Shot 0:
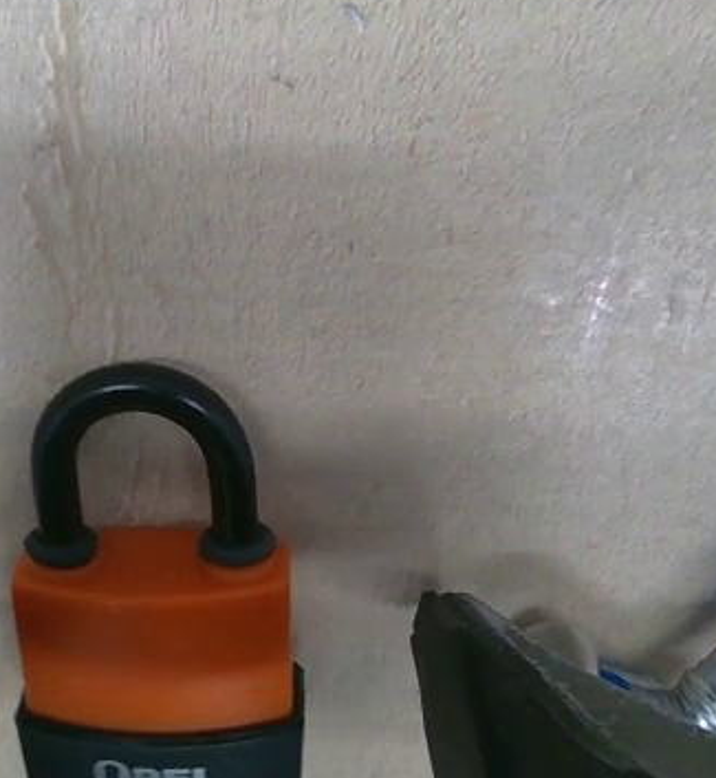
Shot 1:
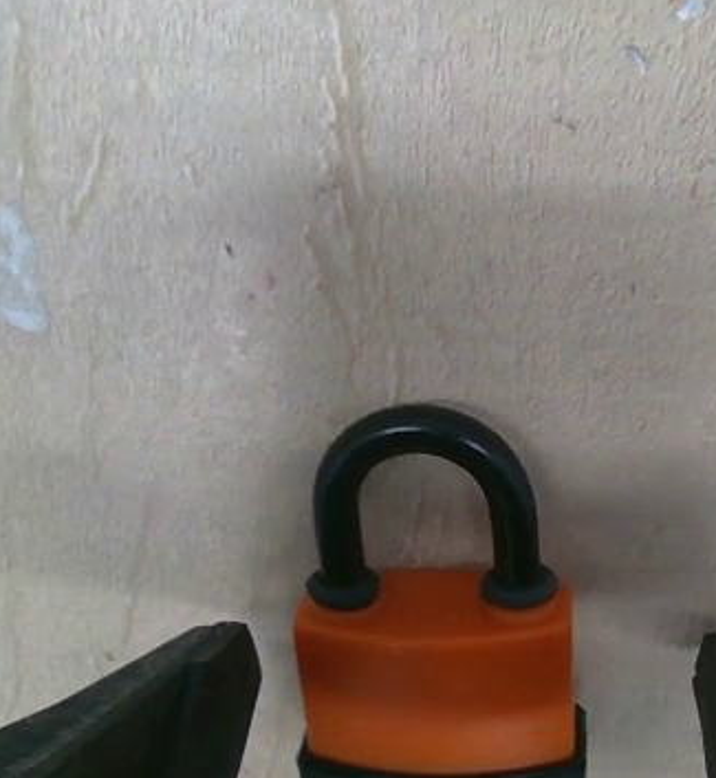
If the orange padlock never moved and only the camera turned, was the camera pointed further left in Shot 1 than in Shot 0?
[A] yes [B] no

A

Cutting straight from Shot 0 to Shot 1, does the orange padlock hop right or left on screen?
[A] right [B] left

A

